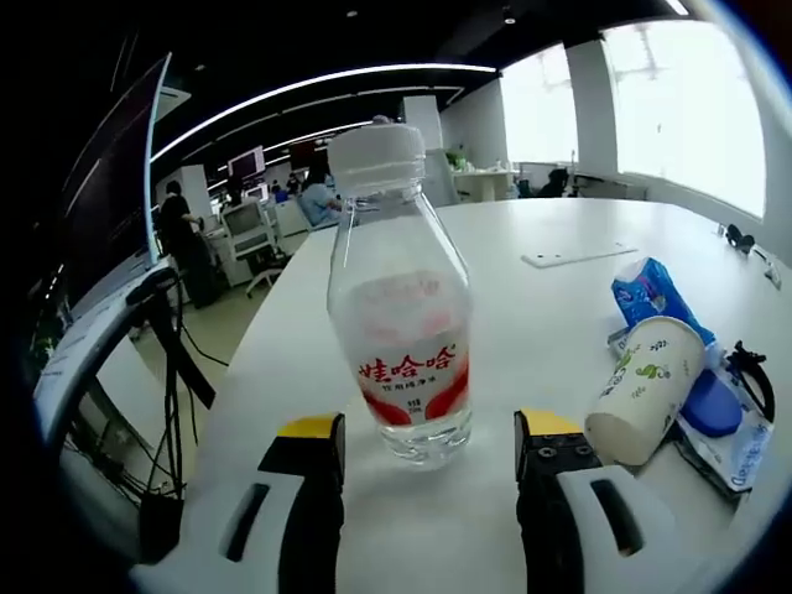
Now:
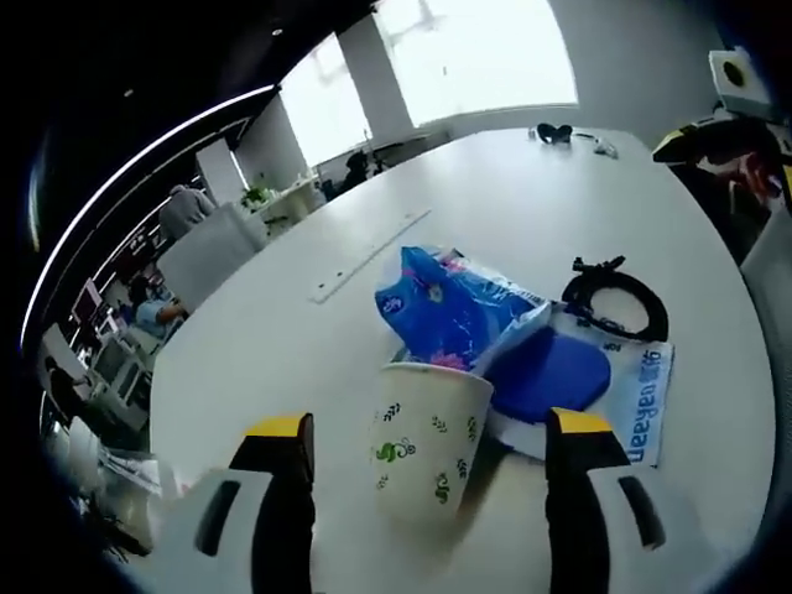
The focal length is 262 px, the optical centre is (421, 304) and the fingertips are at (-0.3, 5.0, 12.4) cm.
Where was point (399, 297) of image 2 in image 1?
[630, 293]
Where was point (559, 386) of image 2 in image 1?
[709, 413]
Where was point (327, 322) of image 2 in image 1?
[546, 287]
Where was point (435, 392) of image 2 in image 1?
[688, 346]
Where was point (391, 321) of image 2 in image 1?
[622, 306]
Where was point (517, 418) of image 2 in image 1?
[684, 418]
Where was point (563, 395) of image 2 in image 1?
[709, 420]
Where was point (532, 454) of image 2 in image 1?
[694, 448]
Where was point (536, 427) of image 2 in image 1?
[693, 430]
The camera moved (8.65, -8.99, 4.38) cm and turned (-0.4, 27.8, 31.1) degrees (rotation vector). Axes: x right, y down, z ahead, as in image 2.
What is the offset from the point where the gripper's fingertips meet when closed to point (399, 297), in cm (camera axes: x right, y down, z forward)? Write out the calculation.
In image 1: (630, 293)
Lens distortion: too large to triangulate
Depth ≈ 24.3 cm
Right of the camera = (x - centre x) * depth / focal length = (399 - 421) * 24.3 / 262 = -2.0 cm
Down from the camera = (y - centre y) * depth / focal length = (297 - 304) * 24.3 / 262 = -0.6 cm
From the fingertips = (right, down, depth) - fingertips = (-2.0, -0.6, 24.3) - (-0.3, 5.0, 12.4) = (-1.7, -5.6, 11.9) cm
Between the fingers? no
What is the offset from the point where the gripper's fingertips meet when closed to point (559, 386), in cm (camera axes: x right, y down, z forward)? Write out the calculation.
In image 1: (709, 413)
Lens distortion: too large to triangulate
Depth ≈ 15.6 cm
Right of the camera ≈ 9.5 cm
Down from the camera ≈ 5.7 cm
From the fingertips = (right, down, depth) - fingertips = (9.5, 5.7, 15.6) - (-0.3, 5.0, 12.4) = (9.8, 0.7, 3.2) cm
Between the fingers? no
